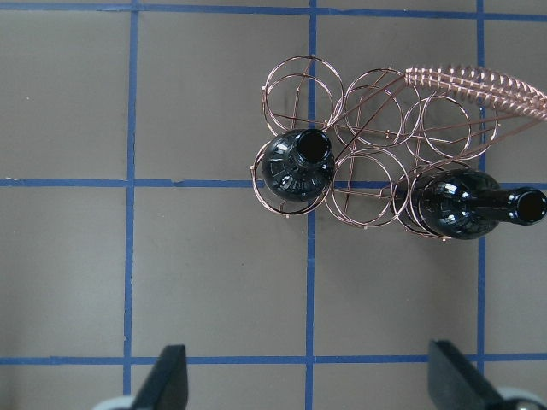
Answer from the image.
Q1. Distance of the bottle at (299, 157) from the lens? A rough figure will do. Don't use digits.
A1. Twenty-eight centimetres

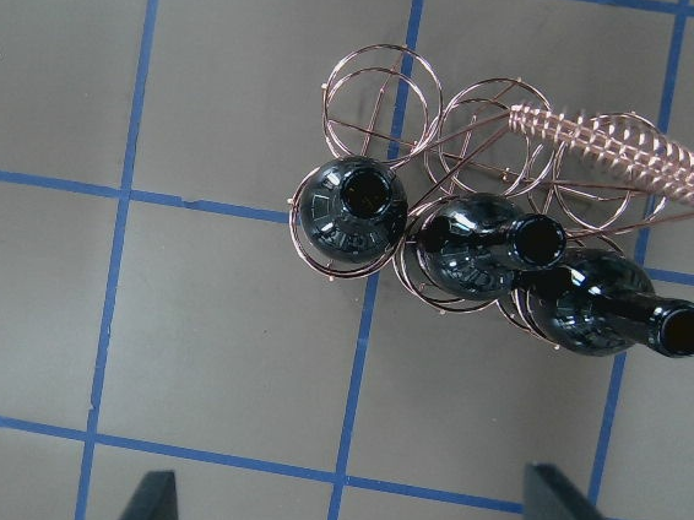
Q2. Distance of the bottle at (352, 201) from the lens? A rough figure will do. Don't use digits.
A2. Twenty-eight centimetres

